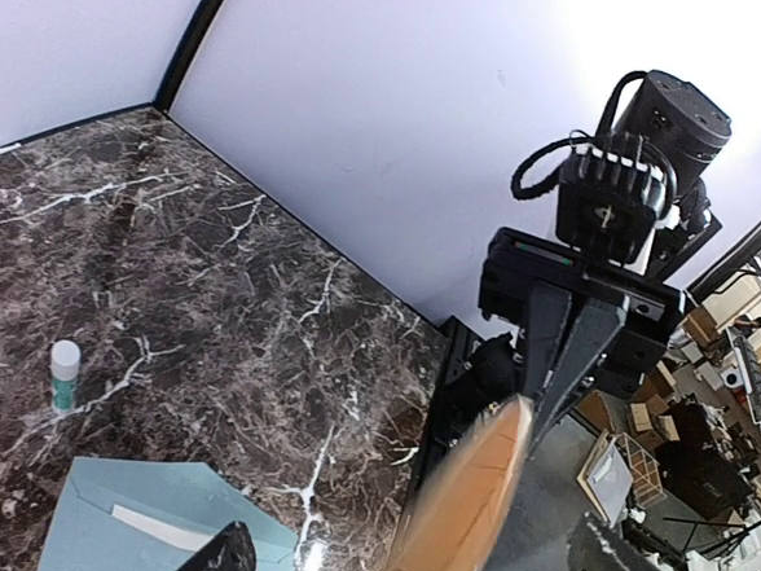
Would you say the claw sits to the right of the envelope at (131, 521)? Write 1 for yes and 0 for no. 1
Is the small white glue stick at (65, 350) to the left or right of the gripper in the image? left
with the envelope at (131, 521) as reference, is the small white glue stick at (65, 350) up or down in the image up
Would going 5 cm forward leave the gripper's fingertips short of the envelope at (131, 521)? Write 1 for yes and 0 for no. 1
